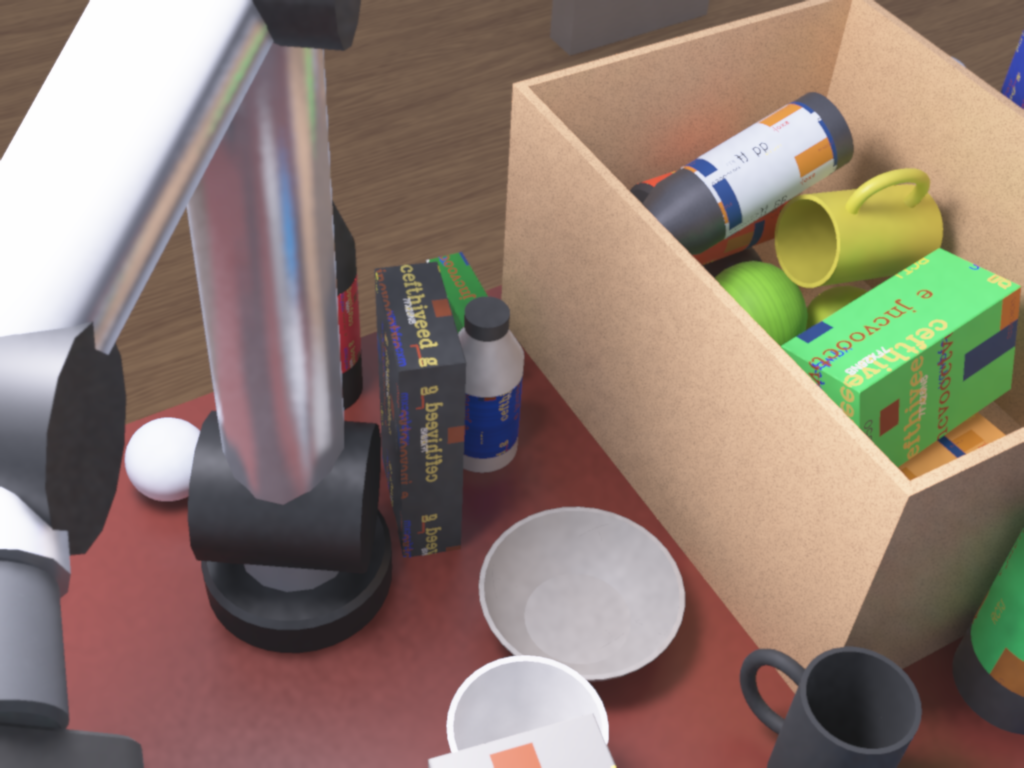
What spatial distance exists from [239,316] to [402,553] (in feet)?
0.890

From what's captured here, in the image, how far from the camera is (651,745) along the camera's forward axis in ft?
2.570

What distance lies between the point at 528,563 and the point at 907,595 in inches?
9.62

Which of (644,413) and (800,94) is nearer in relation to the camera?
(644,413)

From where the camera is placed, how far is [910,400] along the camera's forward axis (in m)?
0.857

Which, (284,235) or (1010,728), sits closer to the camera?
(284,235)

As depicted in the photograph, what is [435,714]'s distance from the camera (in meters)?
0.791

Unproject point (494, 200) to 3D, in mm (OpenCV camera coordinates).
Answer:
(-30, -317, 2230)

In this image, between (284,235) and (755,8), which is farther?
(755,8)

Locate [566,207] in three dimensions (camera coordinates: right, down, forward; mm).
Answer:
(37, -118, 866)

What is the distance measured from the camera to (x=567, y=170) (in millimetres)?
847

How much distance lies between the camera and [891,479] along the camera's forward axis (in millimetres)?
650

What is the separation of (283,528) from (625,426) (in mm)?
266

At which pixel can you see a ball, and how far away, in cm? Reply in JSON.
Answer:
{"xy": [162, 458], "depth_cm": 85.4}

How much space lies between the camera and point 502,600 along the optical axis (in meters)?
0.831

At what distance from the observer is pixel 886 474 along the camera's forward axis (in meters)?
0.652

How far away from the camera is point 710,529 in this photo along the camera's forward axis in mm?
839

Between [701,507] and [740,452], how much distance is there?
0.079 m
